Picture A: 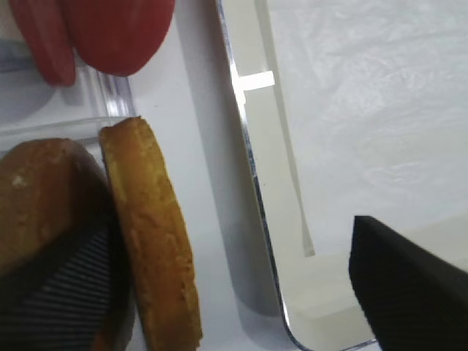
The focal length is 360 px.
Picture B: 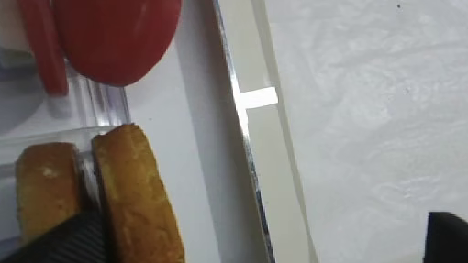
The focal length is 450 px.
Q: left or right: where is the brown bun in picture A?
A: left
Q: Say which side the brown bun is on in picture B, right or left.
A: left
